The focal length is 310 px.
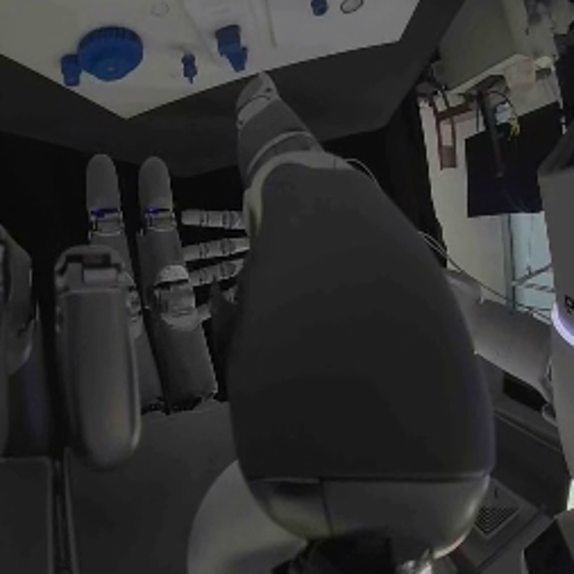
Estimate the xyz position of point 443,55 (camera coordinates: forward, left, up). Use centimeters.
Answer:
(117.9, -77.4, 81.1)

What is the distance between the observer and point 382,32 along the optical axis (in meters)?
0.297

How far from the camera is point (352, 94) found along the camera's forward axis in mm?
478

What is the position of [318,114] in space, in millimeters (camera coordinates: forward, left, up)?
(544, -68, 259)

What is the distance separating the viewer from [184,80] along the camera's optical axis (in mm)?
304

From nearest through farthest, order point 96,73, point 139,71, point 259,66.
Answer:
point 96,73, point 139,71, point 259,66

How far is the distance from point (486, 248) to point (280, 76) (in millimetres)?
3502

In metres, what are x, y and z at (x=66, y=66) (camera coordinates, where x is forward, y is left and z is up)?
(0.190, 0.190, 0.154)

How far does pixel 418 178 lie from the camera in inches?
62.11

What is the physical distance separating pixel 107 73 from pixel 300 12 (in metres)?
0.184

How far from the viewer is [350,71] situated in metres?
0.390

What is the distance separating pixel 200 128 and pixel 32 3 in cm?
35.3

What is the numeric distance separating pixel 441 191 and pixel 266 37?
298.8 centimetres

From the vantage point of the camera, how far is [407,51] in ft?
1.180

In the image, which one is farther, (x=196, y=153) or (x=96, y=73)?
(x=196, y=153)

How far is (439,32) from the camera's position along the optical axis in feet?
1.055

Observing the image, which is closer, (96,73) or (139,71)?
(96,73)

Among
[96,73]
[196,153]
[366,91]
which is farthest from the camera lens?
[196,153]

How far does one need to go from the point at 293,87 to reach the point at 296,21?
16.1 cm

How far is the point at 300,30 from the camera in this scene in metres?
0.262

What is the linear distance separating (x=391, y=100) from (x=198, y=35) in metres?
0.443

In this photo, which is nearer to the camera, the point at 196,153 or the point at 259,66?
the point at 259,66

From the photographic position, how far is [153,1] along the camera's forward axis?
0.171 meters
